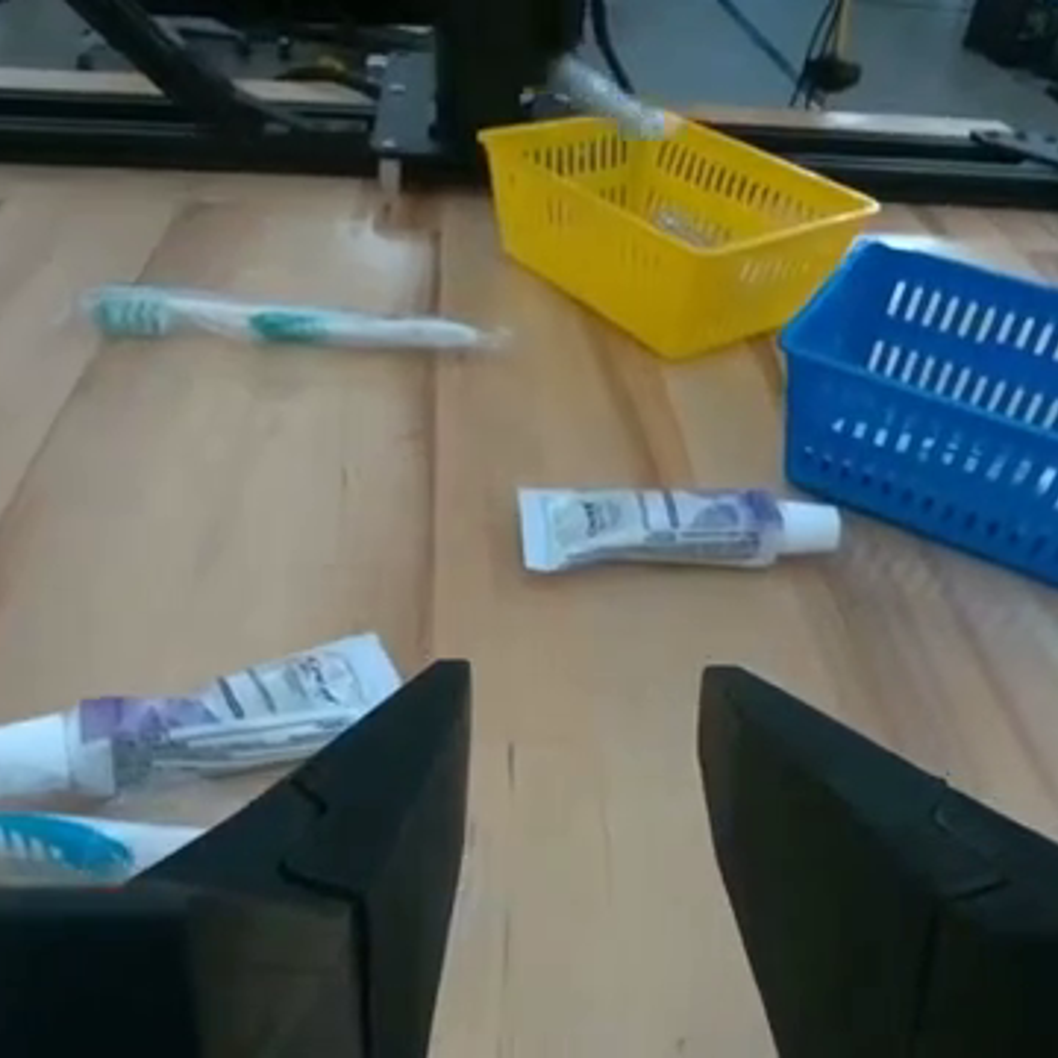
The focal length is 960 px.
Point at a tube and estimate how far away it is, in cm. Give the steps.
Location: (721, 527)
Edge pixels: (521, 530), (839, 530)
Apparent size = 839 - 521 = 318 px
Real size ≈ 10.0 cm
Distance = focal length × real size / apparent size = 960 × 10.0 / 318 = 30.2 cm
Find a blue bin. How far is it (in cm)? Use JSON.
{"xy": [1015, 365], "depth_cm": 36.6}
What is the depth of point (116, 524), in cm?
30.1
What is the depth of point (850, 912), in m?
0.071
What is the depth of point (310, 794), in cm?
7.1
